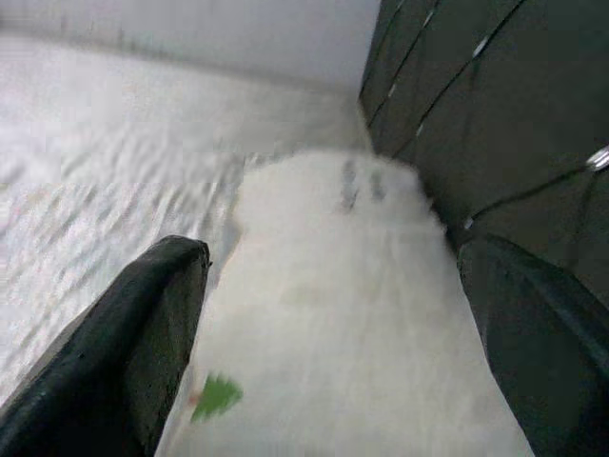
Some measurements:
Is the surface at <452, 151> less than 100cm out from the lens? Yes.
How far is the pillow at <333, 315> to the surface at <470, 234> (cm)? 23.1
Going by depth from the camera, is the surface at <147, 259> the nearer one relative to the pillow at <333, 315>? Yes.
